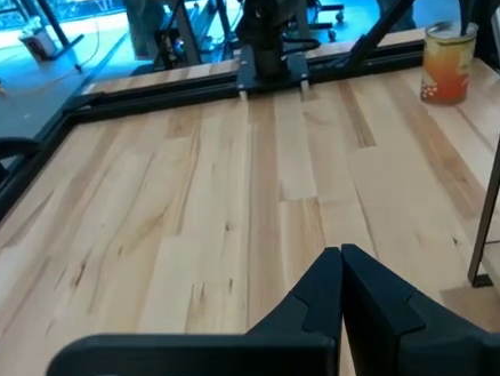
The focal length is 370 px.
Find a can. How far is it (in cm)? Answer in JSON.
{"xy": [449, 46], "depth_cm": 47.7}
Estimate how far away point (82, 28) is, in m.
3.804
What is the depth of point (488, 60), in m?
0.615
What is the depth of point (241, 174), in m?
0.471
